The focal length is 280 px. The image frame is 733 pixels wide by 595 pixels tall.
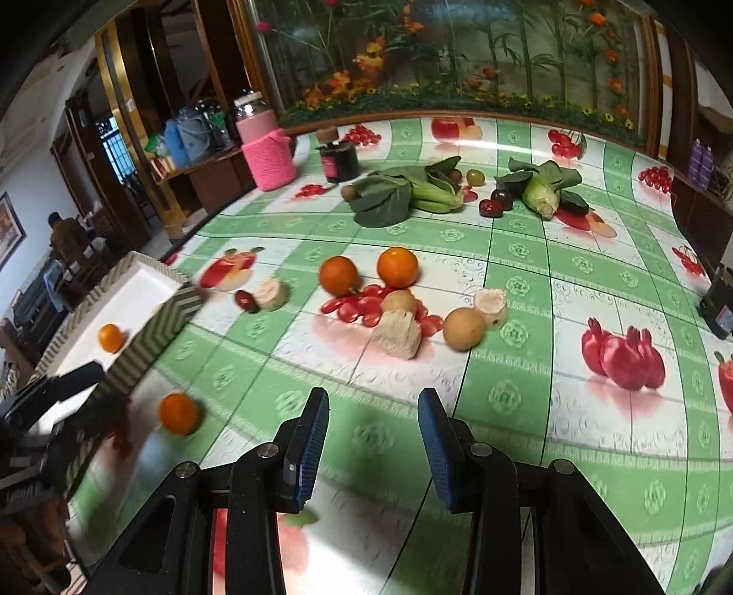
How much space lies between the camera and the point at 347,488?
0.134 m

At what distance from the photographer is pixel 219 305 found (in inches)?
10.08

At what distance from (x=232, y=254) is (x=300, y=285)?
139 mm

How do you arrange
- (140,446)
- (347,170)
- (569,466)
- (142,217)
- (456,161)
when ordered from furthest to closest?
(142,217), (347,170), (456,161), (140,446), (569,466)

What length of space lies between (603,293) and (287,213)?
385 millimetres

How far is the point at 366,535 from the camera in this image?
115 mm

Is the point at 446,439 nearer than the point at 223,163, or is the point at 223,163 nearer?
the point at 446,439

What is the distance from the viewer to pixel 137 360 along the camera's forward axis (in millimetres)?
200

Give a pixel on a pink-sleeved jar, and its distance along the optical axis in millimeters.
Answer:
(268,147), 381 millimeters

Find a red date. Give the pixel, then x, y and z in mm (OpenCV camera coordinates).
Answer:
(248, 301), at (-104, -21, 229)

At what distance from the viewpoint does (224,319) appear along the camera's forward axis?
0.241m

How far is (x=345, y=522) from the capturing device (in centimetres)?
12.1

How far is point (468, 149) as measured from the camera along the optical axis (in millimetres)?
391

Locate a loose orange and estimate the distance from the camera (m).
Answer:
(179, 413), 0.155 m

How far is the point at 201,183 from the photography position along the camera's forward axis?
4.232 feet

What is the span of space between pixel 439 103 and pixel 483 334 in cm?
119.9

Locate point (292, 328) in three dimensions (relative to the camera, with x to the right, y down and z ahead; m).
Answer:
(-0.060, 0.003, 0.217)

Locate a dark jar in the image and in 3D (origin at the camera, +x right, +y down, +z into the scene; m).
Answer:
(340,160), at (-0.043, -0.250, 0.375)

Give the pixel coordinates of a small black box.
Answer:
[719,311]

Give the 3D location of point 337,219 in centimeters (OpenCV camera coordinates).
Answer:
(-3.7, -12.5, 31.7)

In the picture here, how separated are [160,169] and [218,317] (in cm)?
197.2

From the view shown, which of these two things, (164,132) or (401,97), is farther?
(164,132)

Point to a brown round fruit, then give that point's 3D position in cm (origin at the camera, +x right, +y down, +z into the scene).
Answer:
[464, 328], at (5.7, 0.2, 16.3)
